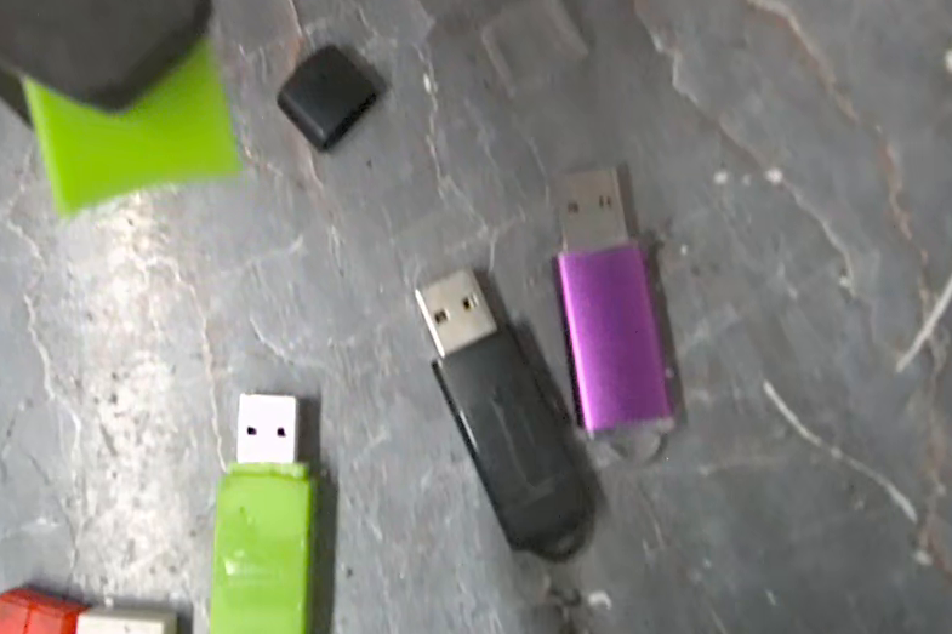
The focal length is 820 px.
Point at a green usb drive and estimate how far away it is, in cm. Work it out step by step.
Pixel: (264, 509)
Edge pixels: (215, 558), (312, 563)
Span in pixels = √((312 - 215)² + (563 - 558)²) = 97 px
True span ≈ 1.9 cm
Depth = focal length · true span / span in pixels = 820 · 1.9 / 97 = 16.1 cm
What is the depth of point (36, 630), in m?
0.159
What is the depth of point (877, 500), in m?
0.151
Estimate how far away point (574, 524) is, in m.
0.150
